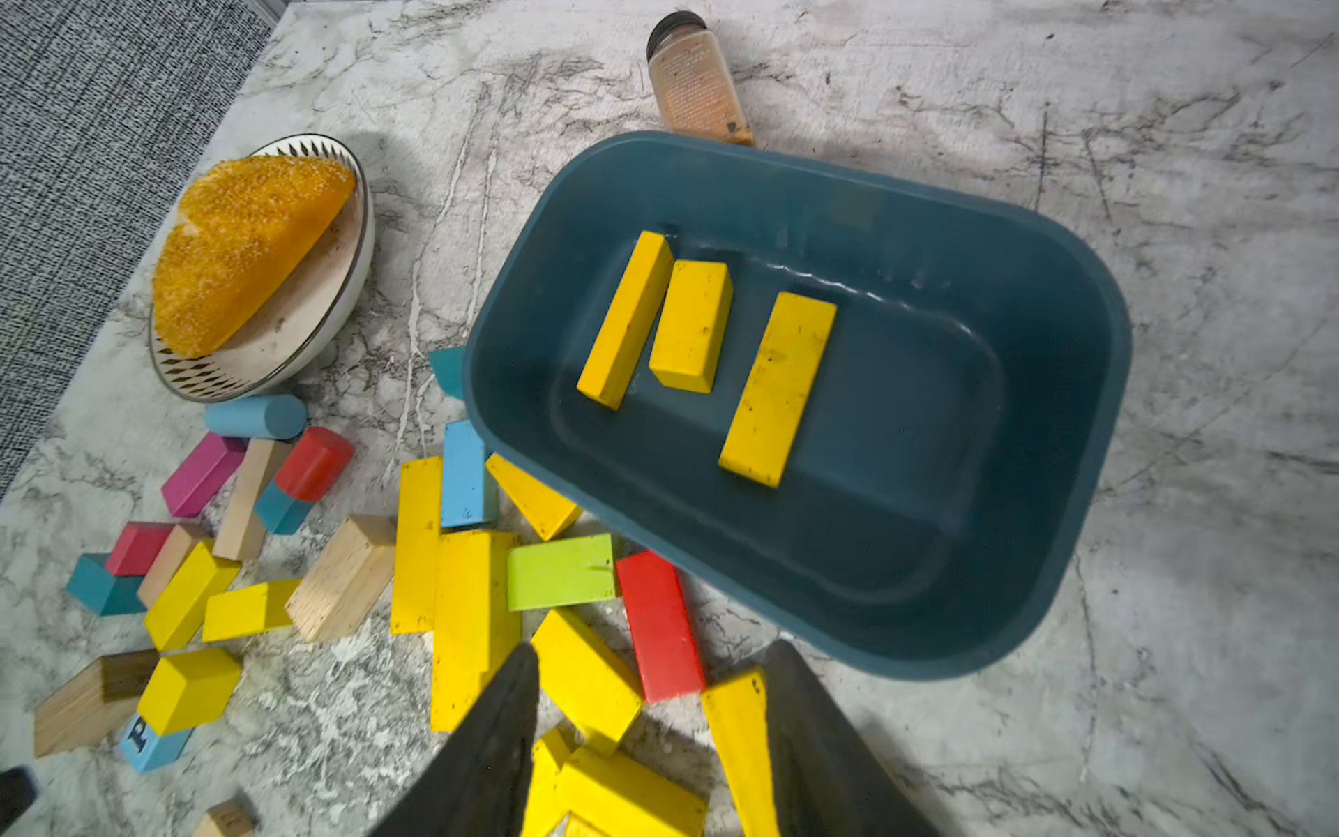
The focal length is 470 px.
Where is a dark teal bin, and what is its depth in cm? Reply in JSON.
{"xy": [1086, 348], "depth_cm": 16.1}
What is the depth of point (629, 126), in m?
0.329
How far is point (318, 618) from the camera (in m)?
0.258
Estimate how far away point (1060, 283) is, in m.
0.170
